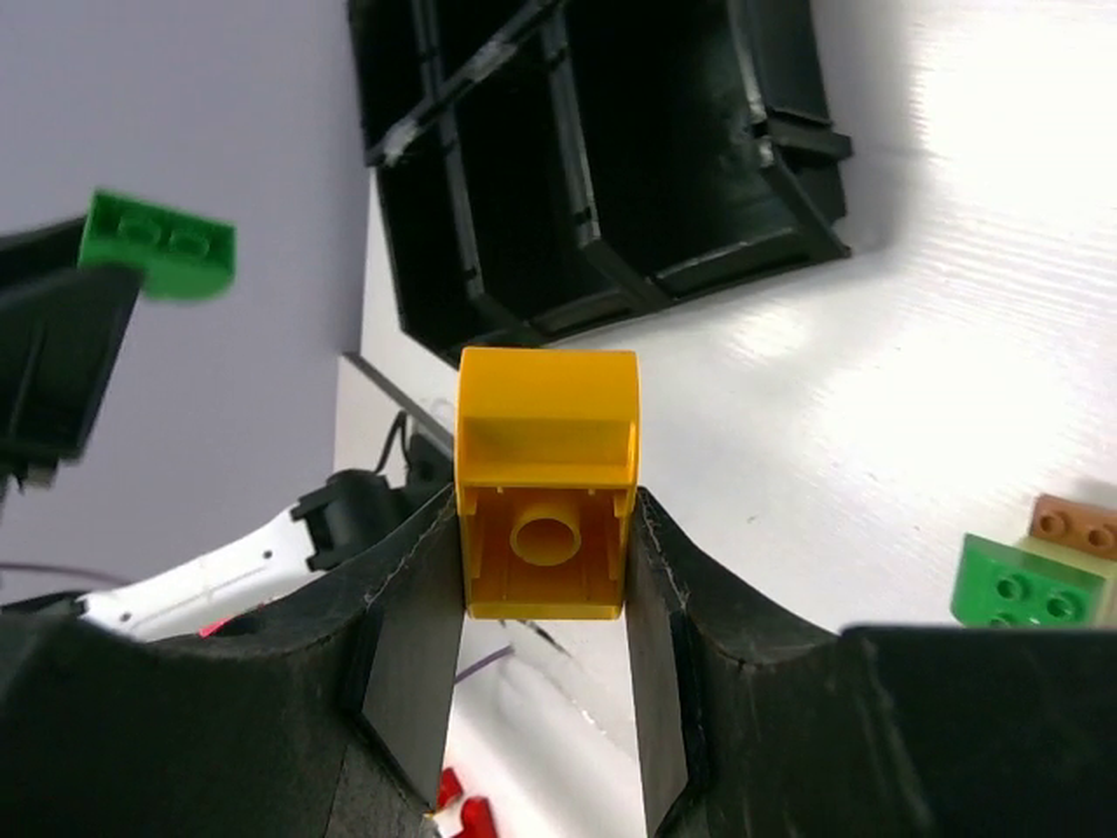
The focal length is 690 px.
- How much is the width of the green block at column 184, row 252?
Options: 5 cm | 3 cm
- 3 cm
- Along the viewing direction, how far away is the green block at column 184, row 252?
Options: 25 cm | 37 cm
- 25 cm
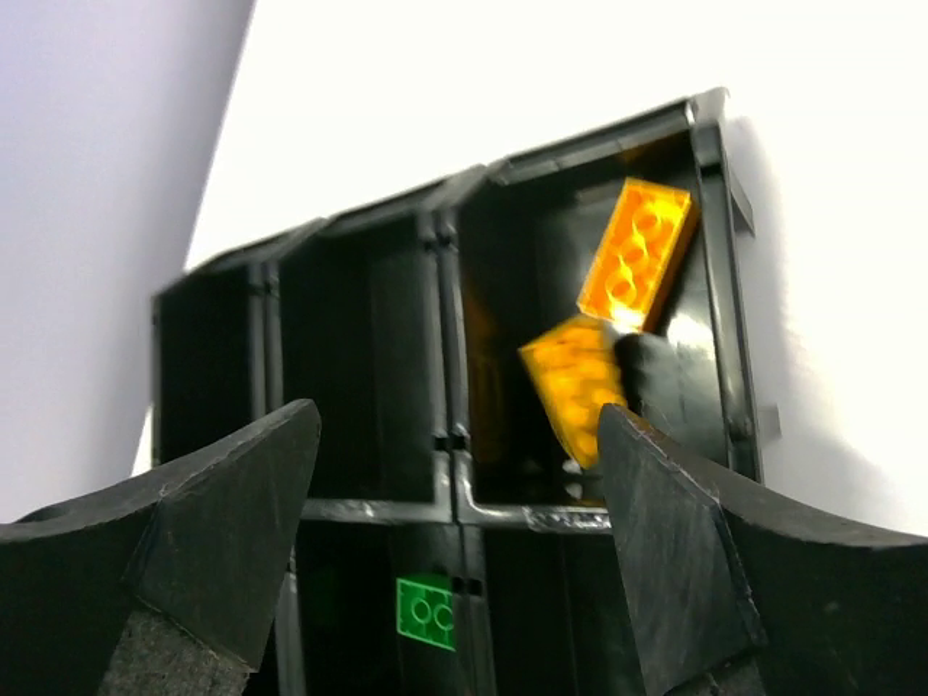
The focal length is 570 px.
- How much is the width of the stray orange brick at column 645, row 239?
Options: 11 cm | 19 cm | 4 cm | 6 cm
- 4 cm
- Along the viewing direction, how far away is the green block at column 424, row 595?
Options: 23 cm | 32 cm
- 32 cm
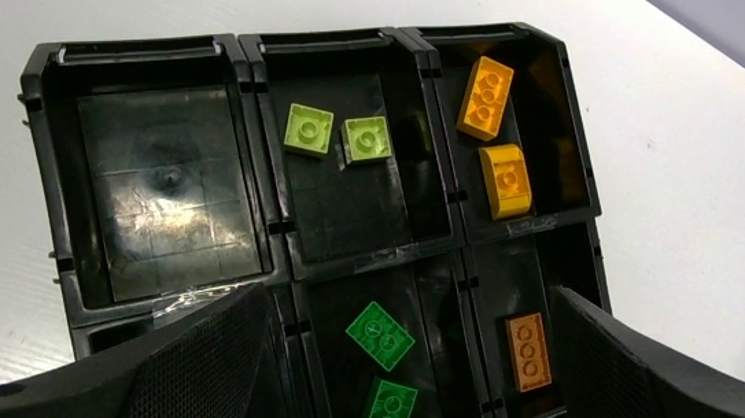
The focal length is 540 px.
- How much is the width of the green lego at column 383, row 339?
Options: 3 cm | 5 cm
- 3 cm
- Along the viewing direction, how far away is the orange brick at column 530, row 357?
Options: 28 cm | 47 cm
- 47 cm
